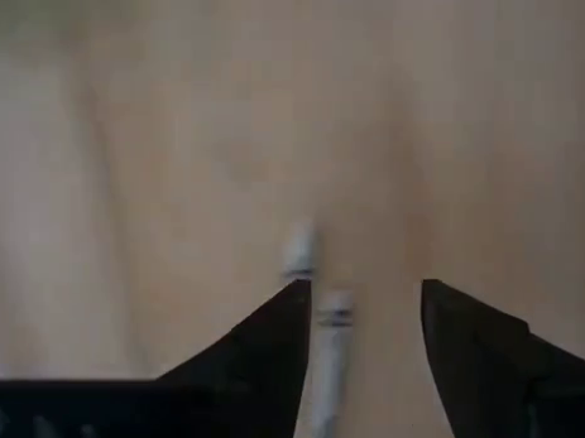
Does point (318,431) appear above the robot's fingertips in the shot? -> No
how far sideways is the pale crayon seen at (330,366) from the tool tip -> Left 0.5 inches
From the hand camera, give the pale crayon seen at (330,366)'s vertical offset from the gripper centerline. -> Down 1.9 inches
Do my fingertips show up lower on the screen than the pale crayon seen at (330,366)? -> No
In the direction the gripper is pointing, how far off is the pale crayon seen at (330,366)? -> Approx. 1.4 inches
